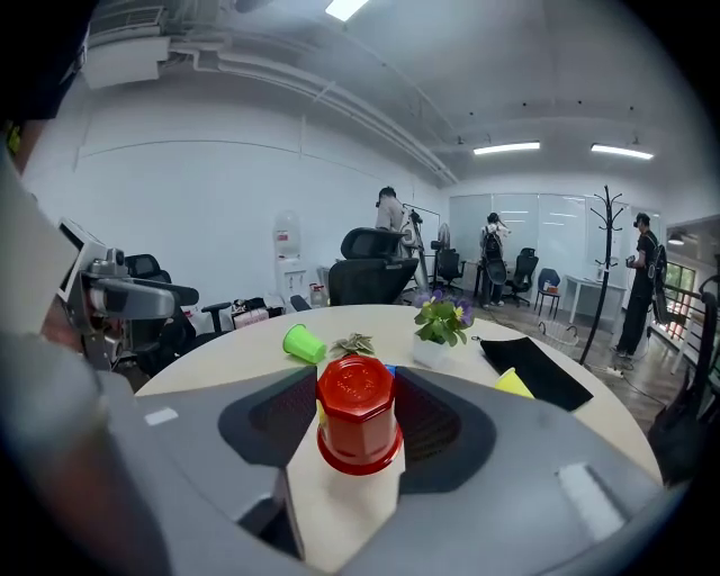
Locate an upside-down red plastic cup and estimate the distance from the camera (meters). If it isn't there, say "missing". 359,414, 0.09 meters
